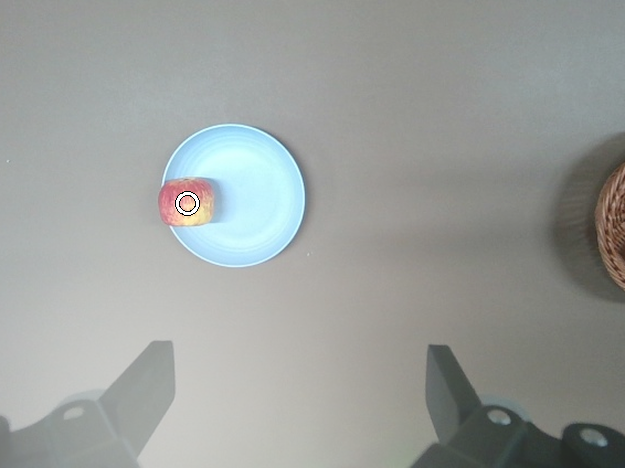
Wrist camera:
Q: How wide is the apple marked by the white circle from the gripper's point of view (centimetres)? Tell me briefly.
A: Approximately 7.0 centimetres.
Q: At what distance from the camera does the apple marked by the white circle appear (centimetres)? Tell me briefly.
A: Looks like 54.7 centimetres.
